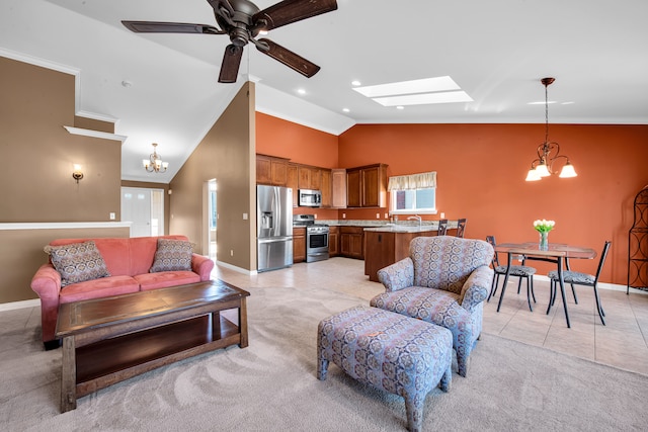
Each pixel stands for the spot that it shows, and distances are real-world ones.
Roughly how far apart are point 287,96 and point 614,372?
20.0 feet

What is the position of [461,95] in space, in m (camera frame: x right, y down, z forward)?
(2.10, -1.84, 4.32)

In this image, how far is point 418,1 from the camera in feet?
8.07

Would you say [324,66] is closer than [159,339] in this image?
No

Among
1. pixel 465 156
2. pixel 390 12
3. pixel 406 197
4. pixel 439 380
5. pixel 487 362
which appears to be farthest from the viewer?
pixel 406 197

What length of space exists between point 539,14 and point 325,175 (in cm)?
548

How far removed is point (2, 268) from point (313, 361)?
13.9 feet

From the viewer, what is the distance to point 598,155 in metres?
4.37

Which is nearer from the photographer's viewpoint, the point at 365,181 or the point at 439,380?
the point at 439,380

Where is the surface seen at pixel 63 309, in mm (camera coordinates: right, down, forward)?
(-1950, 697, 2113)

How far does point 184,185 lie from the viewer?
27.5ft

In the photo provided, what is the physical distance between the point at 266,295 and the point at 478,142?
15.8ft

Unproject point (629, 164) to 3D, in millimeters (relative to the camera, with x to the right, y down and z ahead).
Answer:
(4533, -767, 4195)

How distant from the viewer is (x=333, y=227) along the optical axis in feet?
24.9

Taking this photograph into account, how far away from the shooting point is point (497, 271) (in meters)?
3.63

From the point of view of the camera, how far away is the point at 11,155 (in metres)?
4.06

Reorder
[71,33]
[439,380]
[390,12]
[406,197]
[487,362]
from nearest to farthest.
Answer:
[439,380], [487,362], [390,12], [71,33], [406,197]

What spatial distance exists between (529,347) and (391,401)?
154 cm

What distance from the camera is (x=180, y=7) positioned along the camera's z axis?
3.20m

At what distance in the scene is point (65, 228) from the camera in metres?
4.00

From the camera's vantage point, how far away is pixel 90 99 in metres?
5.34

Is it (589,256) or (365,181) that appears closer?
(589,256)

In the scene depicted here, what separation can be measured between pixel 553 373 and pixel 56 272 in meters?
4.46
